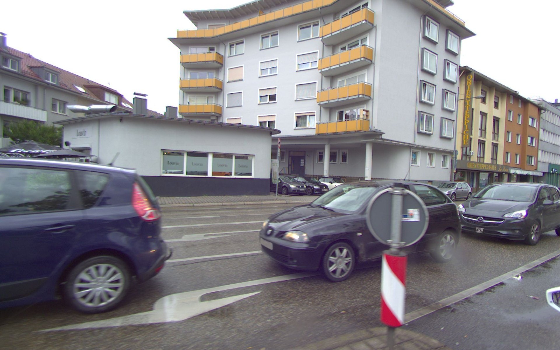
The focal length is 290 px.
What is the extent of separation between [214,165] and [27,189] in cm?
1458

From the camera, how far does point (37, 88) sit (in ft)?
95.0

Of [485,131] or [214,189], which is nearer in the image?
[214,189]

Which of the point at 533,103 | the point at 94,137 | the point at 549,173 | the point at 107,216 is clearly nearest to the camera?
the point at 107,216

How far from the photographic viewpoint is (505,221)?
6837 millimetres

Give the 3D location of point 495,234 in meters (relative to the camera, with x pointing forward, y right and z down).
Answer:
(7.22, 5.38, 1.39)

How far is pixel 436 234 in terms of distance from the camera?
5066 millimetres

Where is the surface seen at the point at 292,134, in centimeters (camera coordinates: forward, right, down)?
(2759, 96, -389)

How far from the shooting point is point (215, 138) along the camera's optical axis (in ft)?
55.9

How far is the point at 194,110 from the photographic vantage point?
3292 centimetres

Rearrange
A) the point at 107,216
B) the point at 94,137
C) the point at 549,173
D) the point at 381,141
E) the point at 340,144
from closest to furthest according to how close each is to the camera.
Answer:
the point at 107,216, the point at 94,137, the point at 381,141, the point at 340,144, the point at 549,173

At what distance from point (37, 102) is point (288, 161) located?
86.5 ft

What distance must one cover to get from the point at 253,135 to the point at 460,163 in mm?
24174

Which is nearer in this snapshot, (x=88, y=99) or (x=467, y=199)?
(x=467, y=199)

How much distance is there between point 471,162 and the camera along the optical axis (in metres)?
31.9

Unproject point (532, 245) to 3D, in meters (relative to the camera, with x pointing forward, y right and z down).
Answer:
(6.59, 5.73, 1.50)

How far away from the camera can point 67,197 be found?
10.1 feet

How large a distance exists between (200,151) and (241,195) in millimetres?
3432

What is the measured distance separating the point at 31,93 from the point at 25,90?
509 mm

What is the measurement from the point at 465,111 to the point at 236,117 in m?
24.6

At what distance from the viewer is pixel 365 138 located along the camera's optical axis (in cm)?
2299

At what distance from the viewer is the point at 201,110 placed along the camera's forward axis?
32701 millimetres

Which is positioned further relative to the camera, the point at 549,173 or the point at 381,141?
the point at 549,173
